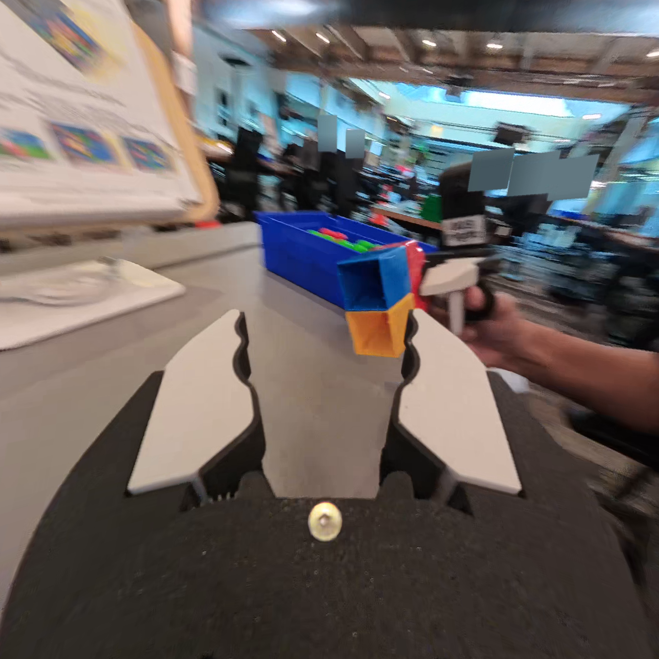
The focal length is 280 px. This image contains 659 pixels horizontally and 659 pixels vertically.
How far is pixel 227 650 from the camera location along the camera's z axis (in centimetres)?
3.6

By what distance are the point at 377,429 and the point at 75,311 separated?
37.8 centimetres

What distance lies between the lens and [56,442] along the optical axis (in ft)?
0.666

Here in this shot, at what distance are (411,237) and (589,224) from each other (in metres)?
2.764

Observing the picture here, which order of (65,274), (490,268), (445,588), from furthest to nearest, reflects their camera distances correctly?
1. (65,274)
2. (490,268)
3. (445,588)

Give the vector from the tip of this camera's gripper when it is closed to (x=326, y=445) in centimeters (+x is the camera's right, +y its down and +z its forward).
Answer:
(-0.2, 11.0, 9.6)

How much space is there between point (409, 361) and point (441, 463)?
4.1 centimetres

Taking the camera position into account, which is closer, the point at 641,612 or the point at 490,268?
the point at 641,612

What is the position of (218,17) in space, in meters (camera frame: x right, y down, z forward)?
(-1.662, -4.668, 4.139)

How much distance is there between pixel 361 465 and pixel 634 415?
31.3 centimetres

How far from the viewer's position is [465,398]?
7.8 centimetres

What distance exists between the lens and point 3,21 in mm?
238

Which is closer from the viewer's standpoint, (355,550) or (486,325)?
(355,550)

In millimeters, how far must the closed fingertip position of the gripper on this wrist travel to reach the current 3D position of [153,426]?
92

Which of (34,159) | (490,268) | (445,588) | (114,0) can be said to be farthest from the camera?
(114,0)

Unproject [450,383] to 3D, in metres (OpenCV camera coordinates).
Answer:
(0.036, 0.016, 0.083)

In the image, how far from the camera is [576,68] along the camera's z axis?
467.1 centimetres

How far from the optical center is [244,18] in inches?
157.44

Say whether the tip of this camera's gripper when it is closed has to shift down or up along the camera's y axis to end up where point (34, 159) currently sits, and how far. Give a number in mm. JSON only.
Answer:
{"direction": "up", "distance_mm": 141}

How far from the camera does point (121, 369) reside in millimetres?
274

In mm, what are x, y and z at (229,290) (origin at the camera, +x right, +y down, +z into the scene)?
(-164, -64, 455)

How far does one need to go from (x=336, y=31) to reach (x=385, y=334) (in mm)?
7209

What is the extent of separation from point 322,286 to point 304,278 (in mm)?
44

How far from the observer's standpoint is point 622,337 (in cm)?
242.1

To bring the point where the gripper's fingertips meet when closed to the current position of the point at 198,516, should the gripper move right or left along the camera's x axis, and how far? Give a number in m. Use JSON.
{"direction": "left", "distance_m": 0.022}

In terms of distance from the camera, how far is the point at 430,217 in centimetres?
166.4
